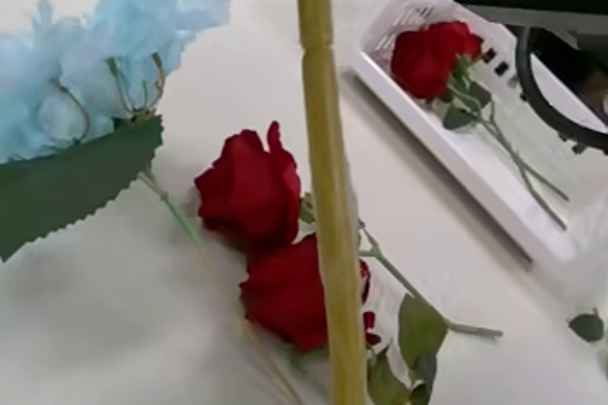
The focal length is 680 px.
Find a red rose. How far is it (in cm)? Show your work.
Pixel: (252, 197)
Edge pixels: (202, 202), (298, 179)
Size in pixels = √((298 − 202)² + (202 − 179)²) = 99 px
True size ≈ 6.7 cm
Depth = focal length × true size / size in pixels = 680 × 6.7 / 99 = 46.0 cm
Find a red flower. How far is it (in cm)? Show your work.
Pixel: (424, 62)
Edge pixels: (408, 32), (450, 71)
Size in pixels = √((450 − 408)² + (71 − 32)²) = 57 px
True size ≈ 7.3 cm
Depth = focal length × true size / size in pixels = 680 × 7.3 / 57 = 87.1 cm
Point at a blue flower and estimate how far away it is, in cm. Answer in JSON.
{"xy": [52, 85], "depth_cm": 32.7}
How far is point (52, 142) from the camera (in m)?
0.337
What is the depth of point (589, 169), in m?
0.894
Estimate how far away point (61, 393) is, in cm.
32.5
